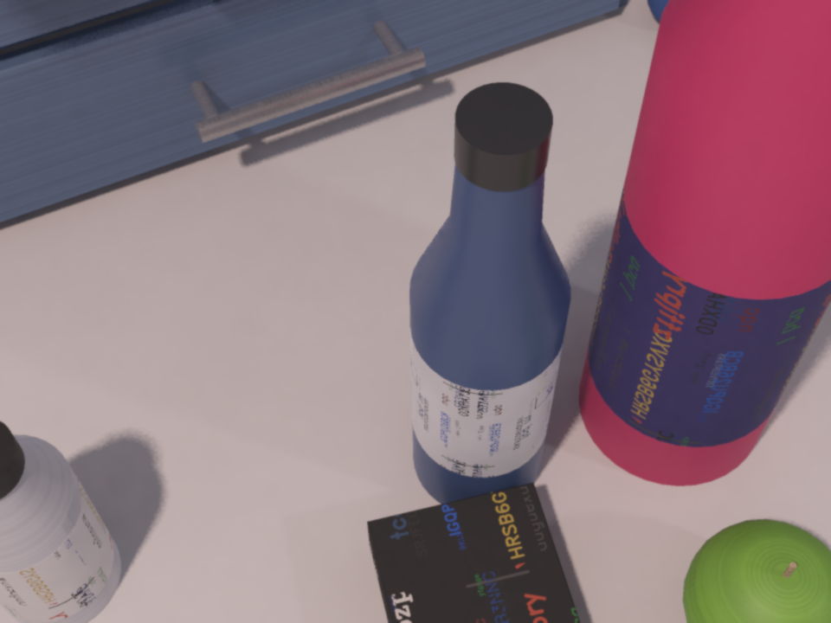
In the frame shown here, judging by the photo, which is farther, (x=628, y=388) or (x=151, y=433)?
(x=151, y=433)

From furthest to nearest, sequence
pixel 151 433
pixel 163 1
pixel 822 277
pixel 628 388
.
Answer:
1. pixel 163 1
2. pixel 151 433
3. pixel 628 388
4. pixel 822 277

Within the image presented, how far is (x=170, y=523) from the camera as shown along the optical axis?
53.0 cm

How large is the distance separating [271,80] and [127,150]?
84mm

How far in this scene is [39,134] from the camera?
576 mm

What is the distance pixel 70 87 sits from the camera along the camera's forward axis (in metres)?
0.562

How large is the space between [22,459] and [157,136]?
23.7cm

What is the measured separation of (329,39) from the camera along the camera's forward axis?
612mm

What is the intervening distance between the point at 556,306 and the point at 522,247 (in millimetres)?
38

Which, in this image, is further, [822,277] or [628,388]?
[628,388]

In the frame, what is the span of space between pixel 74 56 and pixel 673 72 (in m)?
0.309

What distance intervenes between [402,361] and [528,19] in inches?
8.85

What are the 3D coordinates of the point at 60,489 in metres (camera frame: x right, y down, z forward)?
(-0.135, 0.068, 0.442)

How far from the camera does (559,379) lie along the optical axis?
0.570 m

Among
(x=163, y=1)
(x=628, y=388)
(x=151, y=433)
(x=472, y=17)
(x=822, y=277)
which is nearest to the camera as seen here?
(x=822, y=277)

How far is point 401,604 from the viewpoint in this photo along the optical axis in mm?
479

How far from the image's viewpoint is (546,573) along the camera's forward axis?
486 millimetres

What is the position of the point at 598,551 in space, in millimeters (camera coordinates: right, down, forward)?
(82, 108, 521)

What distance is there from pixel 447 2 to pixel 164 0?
0.608 ft

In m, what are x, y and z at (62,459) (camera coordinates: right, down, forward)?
(-0.137, 0.058, 0.453)

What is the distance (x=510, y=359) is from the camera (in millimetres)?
417

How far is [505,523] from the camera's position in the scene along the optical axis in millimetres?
498
